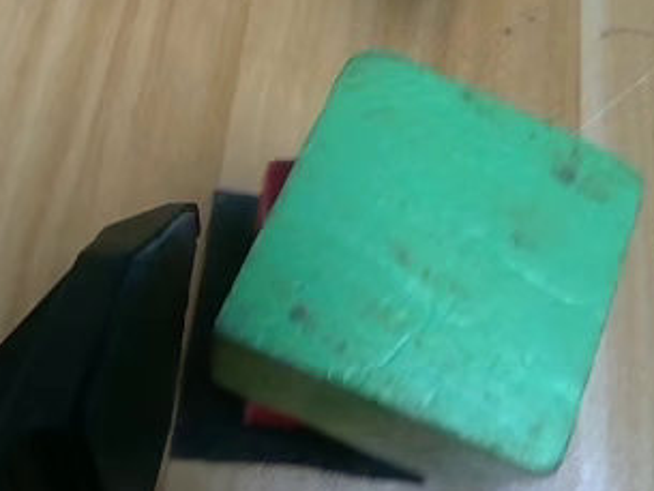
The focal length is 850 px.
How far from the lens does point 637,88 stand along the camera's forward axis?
20.1 cm

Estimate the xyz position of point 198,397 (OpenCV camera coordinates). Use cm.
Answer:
(-2.4, 2.9, 16.4)

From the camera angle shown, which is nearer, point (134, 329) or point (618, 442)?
point (134, 329)

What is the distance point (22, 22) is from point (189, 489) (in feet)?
0.34

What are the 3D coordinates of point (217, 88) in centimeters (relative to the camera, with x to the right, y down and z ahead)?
(-2.4, -3.4, 18.5)

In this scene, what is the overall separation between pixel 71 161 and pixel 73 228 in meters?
0.01

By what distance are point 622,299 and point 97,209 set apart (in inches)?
4.44

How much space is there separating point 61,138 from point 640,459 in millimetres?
136

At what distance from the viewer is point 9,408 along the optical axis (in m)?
0.08

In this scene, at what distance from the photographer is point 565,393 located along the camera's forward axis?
114 millimetres

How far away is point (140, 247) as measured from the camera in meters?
0.10

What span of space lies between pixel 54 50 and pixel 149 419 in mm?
110

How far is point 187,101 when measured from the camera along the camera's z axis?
18.3 centimetres

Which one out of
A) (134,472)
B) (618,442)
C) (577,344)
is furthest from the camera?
(618,442)

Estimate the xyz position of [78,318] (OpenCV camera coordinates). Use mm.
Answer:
(-26, 7, 90)

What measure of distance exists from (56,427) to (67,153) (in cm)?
10.8

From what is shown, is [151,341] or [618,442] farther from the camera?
[618,442]

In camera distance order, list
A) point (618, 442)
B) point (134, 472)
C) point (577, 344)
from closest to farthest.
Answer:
point (134, 472) < point (577, 344) < point (618, 442)

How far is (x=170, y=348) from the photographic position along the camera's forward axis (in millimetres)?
109

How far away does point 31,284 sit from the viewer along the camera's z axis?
0.17 m

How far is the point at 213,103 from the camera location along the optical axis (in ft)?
0.60

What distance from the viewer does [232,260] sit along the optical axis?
174mm

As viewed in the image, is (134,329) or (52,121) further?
(52,121)
